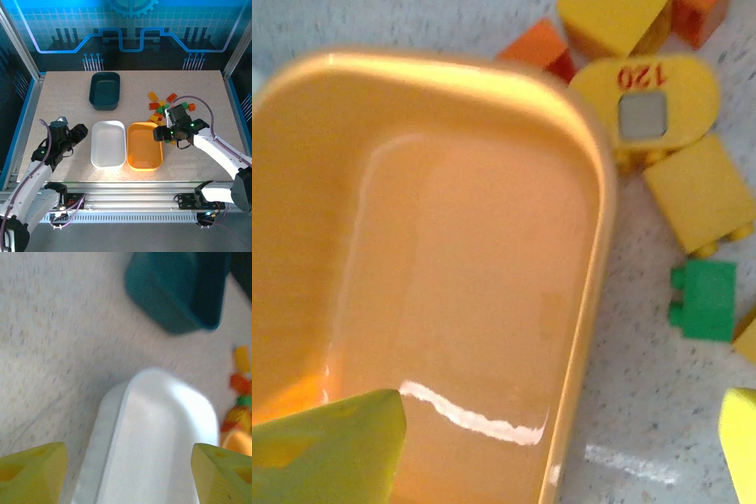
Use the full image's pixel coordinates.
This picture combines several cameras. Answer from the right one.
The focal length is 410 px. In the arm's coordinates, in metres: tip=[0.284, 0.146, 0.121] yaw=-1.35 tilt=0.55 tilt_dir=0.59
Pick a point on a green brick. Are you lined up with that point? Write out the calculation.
Green brick: at (704, 299)
Going straight down, the gripper lands at: (608, 338)
Offset right in the image ≈ 0.041 m
Offset up in the image ≈ 0.022 m
Image right, in the arm's axes = (cos(yaw), sin(yaw)) = (cos(-1.35), sin(-1.35)) = (0.219, -0.976)
Image up, in the arm's axes = (-sin(yaw), cos(yaw)) = (0.976, 0.219)
Move = offset right × image right + offset up × image up = 0.041 × (0.219, -0.976) + 0.022 × (0.976, 0.219) = (0.030, -0.035) m
Target = tip + move = (0.284, 0.146) + (0.030, -0.035) = (0.314, 0.111) m
Distance to move = √(0.030² + (-0.035)²) = 0.046 m
Lined up (within 0.02 m)? 0.046 ≥ 0.02, so no
